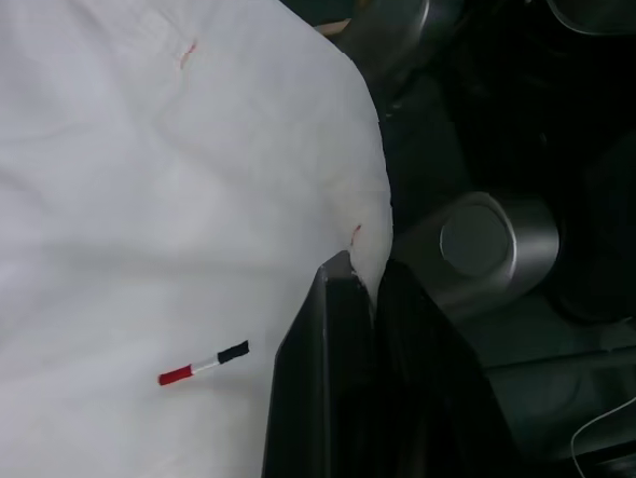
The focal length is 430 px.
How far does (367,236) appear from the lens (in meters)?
0.086

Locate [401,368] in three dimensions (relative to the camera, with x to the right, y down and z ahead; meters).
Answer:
(0.012, 0.019, 0.063)

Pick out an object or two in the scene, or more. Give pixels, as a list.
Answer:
- shorts (135, 200)

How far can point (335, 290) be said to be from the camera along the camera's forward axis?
7.3 cm

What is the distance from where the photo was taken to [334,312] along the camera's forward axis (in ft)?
0.228

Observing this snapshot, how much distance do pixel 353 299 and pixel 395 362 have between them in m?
0.013

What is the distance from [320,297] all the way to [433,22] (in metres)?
0.354

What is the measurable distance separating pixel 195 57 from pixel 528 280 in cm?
26.8

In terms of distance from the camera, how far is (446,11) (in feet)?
1.144

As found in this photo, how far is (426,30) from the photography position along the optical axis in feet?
1.183

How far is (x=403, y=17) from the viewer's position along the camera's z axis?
0.368m

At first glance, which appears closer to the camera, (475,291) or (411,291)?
(411,291)

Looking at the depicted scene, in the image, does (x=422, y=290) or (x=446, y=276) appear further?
(x=446, y=276)

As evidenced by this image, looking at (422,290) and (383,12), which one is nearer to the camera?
(422,290)

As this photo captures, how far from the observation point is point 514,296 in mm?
310

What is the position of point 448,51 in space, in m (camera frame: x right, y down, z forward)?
(0.120, -0.173, 0.393)

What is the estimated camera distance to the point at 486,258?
0.994 ft
